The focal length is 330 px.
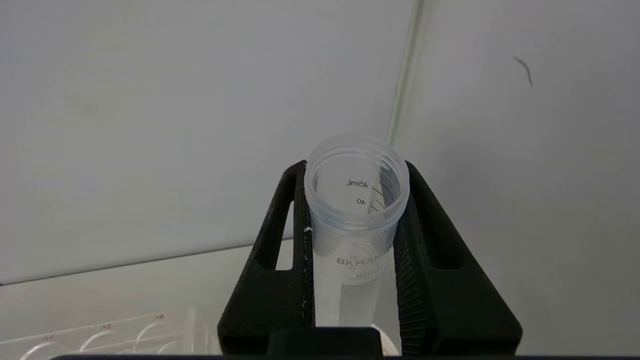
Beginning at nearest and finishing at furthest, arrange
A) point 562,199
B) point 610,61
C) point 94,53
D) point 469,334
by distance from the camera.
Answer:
point 469,334 < point 610,61 < point 562,199 < point 94,53

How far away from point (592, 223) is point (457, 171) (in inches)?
3.71

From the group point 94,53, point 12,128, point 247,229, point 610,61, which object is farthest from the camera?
point 247,229

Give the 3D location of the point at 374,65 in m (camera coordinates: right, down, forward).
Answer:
(0.040, -0.093, 0.253)

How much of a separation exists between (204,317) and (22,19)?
0.259 m

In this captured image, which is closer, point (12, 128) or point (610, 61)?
point (610, 61)

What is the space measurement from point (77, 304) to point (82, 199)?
0.116 meters

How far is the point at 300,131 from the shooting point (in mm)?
281

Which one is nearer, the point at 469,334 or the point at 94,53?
the point at 469,334

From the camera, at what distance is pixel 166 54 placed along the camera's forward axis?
0.211 meters

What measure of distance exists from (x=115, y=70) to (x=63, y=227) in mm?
174

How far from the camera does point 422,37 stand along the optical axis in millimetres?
240

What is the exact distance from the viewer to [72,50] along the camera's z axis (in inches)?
7.73

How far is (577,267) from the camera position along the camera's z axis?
0.147 meters

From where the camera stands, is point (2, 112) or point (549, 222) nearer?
point (549, 222)

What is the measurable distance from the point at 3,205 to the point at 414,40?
1.160ft

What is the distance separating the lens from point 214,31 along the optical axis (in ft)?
0.683

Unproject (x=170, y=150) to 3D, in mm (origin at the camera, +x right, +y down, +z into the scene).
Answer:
(-123, -27, 263)

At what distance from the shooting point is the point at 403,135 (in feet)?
0.977

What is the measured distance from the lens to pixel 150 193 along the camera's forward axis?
0.290 meters

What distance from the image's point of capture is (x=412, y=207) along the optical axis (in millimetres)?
133

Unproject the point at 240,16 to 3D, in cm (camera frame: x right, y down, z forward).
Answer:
(-5.2, -10.6, 20.5)

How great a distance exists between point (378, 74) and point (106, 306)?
1.090ft
